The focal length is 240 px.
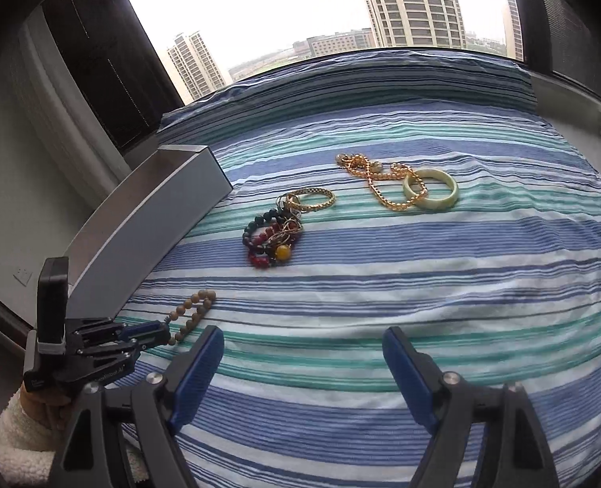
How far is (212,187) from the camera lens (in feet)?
1.339

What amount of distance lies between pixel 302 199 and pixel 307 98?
383 millimetres

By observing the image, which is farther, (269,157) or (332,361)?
(269,157)

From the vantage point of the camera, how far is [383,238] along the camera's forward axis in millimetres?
270

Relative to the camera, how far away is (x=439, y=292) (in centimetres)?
20.5

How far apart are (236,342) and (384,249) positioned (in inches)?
7.48

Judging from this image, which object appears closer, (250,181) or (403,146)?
(403,146)

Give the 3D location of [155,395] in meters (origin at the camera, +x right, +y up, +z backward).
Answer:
(-0.050, -0.051, -0.060)

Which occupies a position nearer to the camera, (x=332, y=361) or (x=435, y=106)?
(x=332, y=361)

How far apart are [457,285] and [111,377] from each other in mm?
333

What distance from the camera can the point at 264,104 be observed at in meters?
0.593

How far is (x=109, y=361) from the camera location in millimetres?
149

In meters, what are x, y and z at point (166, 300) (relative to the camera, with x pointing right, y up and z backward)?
(-0.200, -0.081, -0.315)

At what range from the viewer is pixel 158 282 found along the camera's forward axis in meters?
0.344

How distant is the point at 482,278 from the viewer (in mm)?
195

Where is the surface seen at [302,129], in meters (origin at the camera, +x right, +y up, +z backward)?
(0.003, 0.274, -0.534)

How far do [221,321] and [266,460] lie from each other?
0.536ft

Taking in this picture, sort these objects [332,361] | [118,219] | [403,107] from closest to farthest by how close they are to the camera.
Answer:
[332,361] → [403,107] → [118,219]

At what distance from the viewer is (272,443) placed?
160mm

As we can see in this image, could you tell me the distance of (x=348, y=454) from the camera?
5.48 inches

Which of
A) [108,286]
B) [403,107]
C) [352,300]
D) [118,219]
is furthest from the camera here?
[118,219]

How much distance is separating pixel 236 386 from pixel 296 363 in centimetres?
6.8

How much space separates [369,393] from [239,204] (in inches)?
13.41
